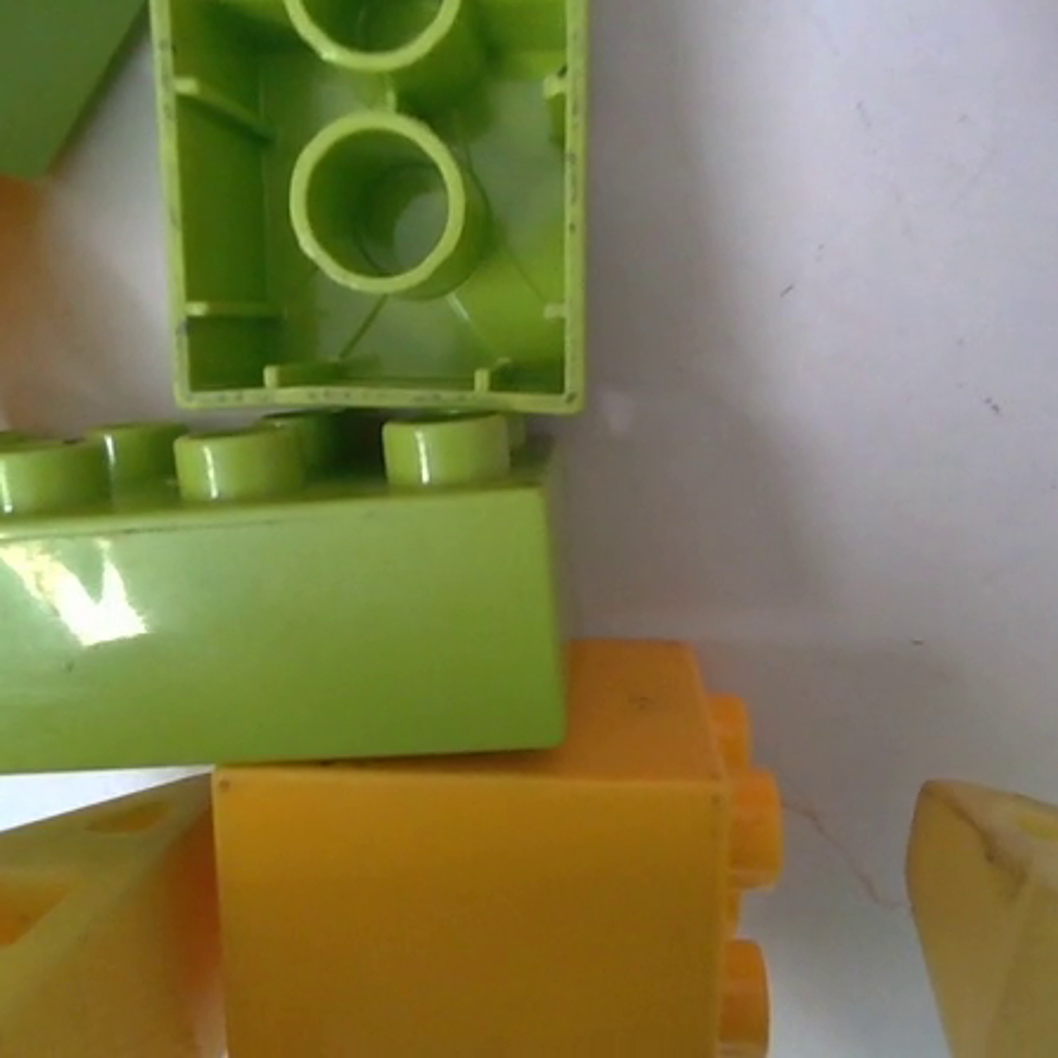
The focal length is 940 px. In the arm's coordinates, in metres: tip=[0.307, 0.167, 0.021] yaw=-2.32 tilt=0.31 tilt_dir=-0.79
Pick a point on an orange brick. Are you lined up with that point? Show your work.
Orange brick: at (466, 869)
Where the gripper would land: (592, 822)
Error right in the picture ≈ -0.010 m
Error up in the picture ≈ 0.010 m (measured in the arm's xy plane; from this camera angle, the point appears below the landing spot)
Picture right, in the arm's axes = (cos(yaw), sin(yaw)) = (cos(-2.32), sin(-2.32)) = (-0.681, -0.732)
Picture up, in the arm's axes = (-sin(yaw), cos(yaw)) = (0.732, -0.681)
Move = error right × picture right + error up × picture up = -0.010 × (-0.681, -0.732) + 0.010 × (0.732, -0.681) = (0.014, 0.001) m
Target = tip + move = (0.307, 0.167) + (0.014, 0.001) = (0.321, 0.168) m
Length of the move = √(0.014² + 0.001²) = 0.014 m
Lined up (within 0.02 m)? 0.014 < 0.02, so yes
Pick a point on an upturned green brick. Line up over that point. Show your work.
Upturned green brick: at (371, 157)
Where the gripper would land: (592, 822)
Error right in the picture ≈ -0.019 m
Error up in the picture ≈ 0.063 m
Picture right, in the arm's axes = (cos(yaw), sin(yaw)) = (cos(-2.32), sin(-2.32)) = (-0.681, -0.732)
Picture up, in the arm's axes = (-sin(yaw), cos(yaw)) = (0.732, -0.681)
Move = error right × picture right + error up × picture up = -0.019 × (-0.681, -0.732) + 0.063 × (0.732, -0.681) = (0.059, -0.029) m
Target = tip + move = (0.307, 0.167) + (0.059, -0.029) = (0.366, 0.138) m
Length of the move = √(0.059² + (-0.029)²) = 0.066 m
Lined up before the move (within 0.02 m)? 0.066 ≥ 0.02, so no
